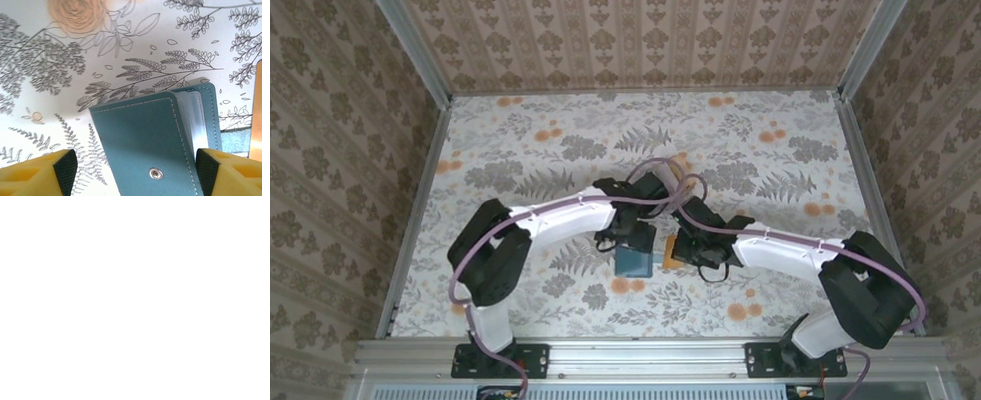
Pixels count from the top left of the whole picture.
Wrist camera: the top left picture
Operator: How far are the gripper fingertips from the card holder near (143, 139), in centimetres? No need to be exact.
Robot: Approximately 1 cm.
